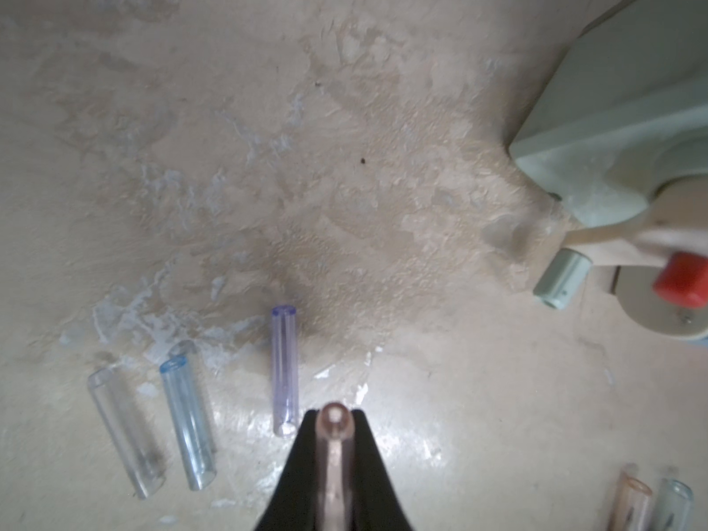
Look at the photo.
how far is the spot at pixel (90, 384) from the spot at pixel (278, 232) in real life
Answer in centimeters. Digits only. 8.6
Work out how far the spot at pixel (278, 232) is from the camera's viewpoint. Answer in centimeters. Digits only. 11.3
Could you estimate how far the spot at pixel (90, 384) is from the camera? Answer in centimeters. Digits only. 10.5
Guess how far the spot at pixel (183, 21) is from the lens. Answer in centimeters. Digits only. 9.9
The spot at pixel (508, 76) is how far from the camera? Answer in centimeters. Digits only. 12.1
